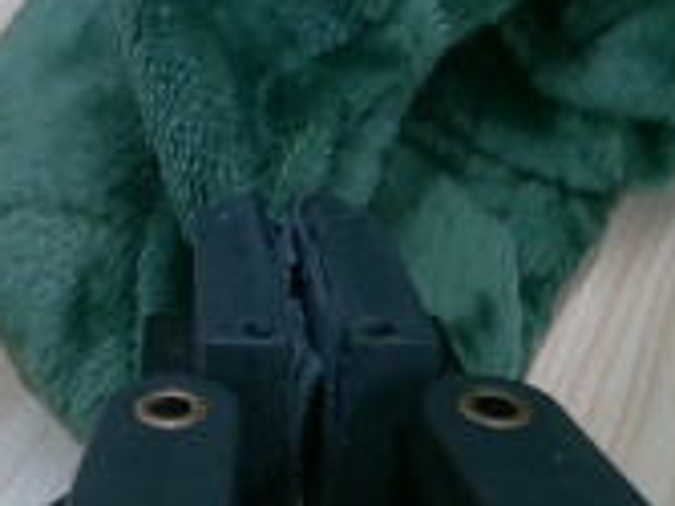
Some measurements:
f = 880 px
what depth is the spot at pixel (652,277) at approx. 7.5 inches
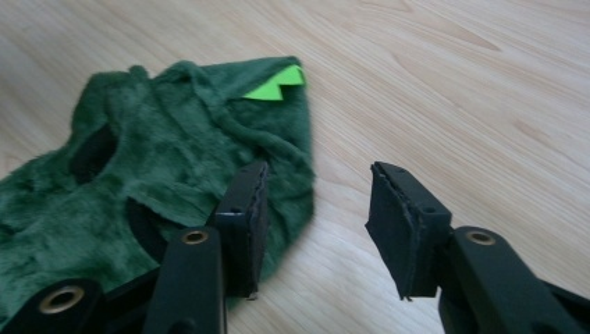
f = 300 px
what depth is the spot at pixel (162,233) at approx. 5.9 inches
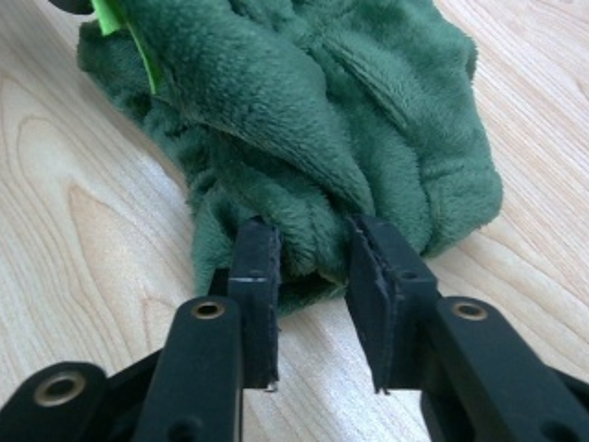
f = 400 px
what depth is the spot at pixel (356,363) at approx. 5.4 inches
